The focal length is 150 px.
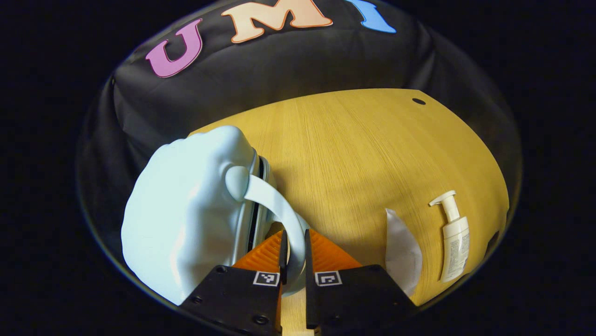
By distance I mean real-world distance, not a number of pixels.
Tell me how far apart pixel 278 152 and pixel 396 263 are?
0.976 feet

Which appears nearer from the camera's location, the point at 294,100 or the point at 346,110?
the point at 346,110

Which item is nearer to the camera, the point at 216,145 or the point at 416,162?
the point at 216,145

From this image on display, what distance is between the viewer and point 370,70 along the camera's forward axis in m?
0.39

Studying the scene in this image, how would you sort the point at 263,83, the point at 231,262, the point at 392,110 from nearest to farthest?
the point at 231,262 → the point at 392,110 → the point at 263,83

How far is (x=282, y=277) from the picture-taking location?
64 millimetres

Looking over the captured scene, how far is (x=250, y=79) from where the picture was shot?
1.343 feet

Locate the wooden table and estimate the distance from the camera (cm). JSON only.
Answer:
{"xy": [362, 136], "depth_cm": 27.8}

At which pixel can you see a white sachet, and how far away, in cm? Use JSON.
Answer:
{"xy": [402, 249], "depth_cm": 12.9}

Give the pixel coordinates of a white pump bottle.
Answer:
[455,238]

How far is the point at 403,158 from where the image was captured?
8.61 inches

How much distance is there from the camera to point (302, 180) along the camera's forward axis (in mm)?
238

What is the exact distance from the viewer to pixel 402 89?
1.359 ft

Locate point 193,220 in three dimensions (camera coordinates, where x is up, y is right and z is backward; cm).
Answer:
(-4.6, -8.5, -9.2)

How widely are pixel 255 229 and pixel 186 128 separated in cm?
70.7

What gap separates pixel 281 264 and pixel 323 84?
569 millimetres

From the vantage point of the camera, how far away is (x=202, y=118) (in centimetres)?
52.1

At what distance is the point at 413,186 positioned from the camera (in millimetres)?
180

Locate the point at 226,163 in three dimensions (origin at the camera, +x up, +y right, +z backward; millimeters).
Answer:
(7, -66, -126)

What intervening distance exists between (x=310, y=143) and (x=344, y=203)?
6.20 inches
